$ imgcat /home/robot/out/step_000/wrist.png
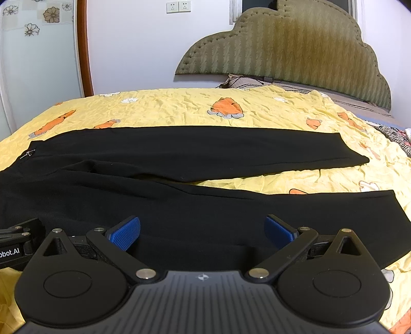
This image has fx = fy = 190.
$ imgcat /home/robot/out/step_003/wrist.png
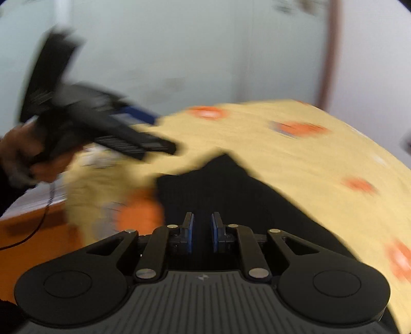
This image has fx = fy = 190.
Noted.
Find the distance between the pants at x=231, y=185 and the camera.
~28.7 cm
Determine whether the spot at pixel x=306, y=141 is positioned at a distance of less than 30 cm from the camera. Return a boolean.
False
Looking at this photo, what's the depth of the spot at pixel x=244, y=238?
~8.5 cm
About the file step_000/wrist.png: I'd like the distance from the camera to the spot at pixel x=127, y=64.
~119.7 cm
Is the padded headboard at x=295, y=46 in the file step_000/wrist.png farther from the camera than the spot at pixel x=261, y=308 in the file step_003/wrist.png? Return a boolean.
True
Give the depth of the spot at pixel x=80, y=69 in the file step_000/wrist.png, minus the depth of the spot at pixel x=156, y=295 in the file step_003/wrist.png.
107.6 cm
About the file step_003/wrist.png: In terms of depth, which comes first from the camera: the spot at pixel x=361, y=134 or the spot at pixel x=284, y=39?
The spot at pixel x=361, y=134
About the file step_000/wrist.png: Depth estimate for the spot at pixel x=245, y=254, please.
~16.1 cm
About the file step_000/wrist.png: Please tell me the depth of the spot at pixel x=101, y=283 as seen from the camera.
~4.8 cm
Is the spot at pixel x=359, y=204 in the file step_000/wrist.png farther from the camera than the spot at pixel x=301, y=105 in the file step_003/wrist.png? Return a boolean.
False
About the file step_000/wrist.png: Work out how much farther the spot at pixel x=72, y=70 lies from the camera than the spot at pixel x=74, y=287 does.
~99.3 cm
